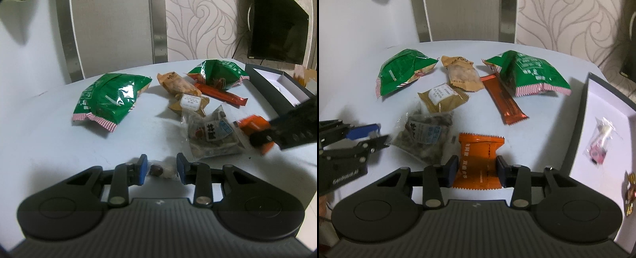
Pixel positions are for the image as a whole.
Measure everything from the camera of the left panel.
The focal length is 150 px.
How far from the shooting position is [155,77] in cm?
37.2

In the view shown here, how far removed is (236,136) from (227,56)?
0.667 m

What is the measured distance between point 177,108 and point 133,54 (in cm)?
37.9

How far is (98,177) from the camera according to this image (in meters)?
0.079

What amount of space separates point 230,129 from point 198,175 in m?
0.123

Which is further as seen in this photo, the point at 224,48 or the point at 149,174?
the point at 224,48

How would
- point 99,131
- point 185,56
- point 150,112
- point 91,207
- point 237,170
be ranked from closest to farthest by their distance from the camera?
point 91,207 < point 237,170 < point 99,131 < point 150,112 < point 185,56

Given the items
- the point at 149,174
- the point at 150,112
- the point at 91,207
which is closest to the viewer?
the point at 91,207

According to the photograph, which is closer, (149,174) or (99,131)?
(149,174)

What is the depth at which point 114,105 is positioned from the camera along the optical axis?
0.207 meters

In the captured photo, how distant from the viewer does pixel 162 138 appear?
0.662ft

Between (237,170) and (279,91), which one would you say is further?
(279,91)

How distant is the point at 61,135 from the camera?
21.3 cm

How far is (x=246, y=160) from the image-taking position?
16.3 cm

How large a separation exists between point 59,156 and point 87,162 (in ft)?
0.185

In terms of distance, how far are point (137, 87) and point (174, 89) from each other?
0.228ft

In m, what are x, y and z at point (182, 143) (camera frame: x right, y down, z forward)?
(0.030, 0.028, 0.193)

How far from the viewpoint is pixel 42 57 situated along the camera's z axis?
40.3 centimetres

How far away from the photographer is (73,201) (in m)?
0.054

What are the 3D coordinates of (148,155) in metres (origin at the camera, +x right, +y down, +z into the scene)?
(-0.015, 0.040, 0.180)

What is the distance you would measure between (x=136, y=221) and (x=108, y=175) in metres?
0.050

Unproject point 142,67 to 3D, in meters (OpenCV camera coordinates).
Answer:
(-0.059, -0.179, 0.452)

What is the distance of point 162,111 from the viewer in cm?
25.3
